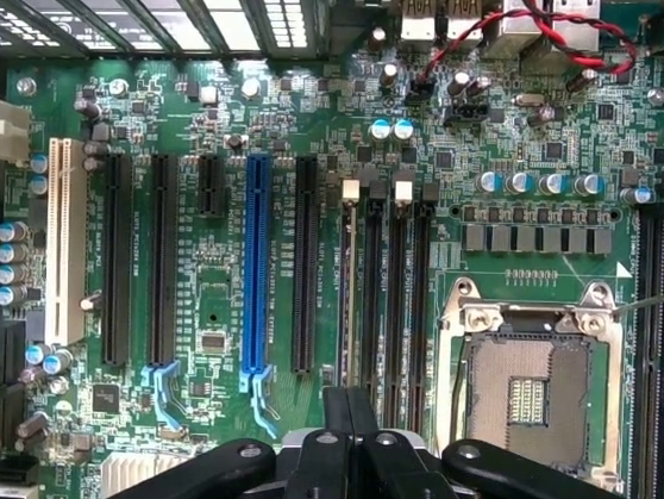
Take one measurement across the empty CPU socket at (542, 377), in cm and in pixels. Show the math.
Physical size: about 7.7 cm
Opposite edges: (437, 374), (620, 380)
Apparent size = sqrt((620 - 437)^2 + (380 - 374)^2) = 183 px
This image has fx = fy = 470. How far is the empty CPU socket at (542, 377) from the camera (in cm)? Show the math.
Distance = focal length * physical size / apparent size = 470 * 7.7 / 183 = 19.8 cm
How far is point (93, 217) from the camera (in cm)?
20.5
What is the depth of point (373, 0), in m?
0.175
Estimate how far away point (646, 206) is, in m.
0.189
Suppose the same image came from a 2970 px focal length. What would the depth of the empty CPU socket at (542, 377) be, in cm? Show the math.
Distance = focal length * physical size / apparent size = 2970 * 7.7 / 183 = 125.0 cm
